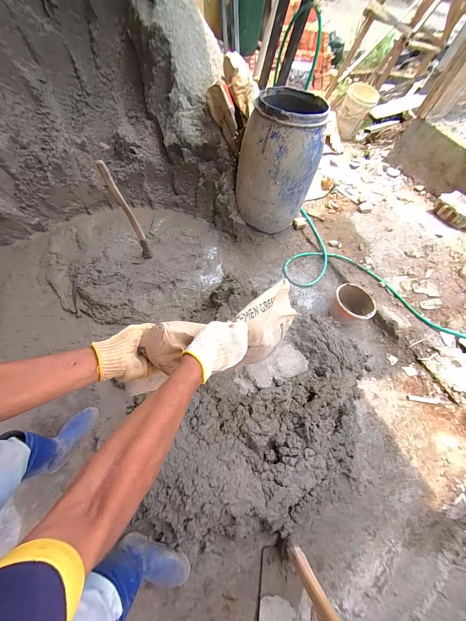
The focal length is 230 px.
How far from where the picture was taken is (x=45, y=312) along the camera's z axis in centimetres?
133.4

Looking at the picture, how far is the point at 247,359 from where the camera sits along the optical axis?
2.452ft

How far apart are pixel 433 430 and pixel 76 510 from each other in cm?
169.1

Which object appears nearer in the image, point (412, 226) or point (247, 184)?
point (247, 184)

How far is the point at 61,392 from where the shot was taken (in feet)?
1.12

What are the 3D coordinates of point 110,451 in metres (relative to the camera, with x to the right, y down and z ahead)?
(-0.143, 0.164, 0.268)

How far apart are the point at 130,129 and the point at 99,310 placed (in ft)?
5.03

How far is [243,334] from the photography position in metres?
0.41

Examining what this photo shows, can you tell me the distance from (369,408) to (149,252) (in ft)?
5.48

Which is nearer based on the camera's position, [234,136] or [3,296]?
[3,296]

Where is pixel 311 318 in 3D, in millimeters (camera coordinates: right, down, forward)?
(454, 44, 1324)

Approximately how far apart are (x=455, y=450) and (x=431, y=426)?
5.69 inches

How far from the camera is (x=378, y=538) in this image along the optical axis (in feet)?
3.23

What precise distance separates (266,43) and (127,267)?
169.5 centimetres

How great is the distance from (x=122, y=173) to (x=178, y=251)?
856mm

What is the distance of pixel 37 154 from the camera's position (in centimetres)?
170.6

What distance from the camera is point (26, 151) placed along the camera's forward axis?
5.577 ft

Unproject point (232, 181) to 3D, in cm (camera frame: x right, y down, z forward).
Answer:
(-0.1, -94.9, 169.3)

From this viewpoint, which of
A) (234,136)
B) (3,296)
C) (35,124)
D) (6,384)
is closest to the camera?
(6,384)

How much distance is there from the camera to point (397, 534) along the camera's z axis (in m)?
1.01

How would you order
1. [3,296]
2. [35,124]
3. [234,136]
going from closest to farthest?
[3,296] → [234,136] → [35,124]

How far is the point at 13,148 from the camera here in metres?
1.71

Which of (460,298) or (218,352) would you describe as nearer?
(218,352)
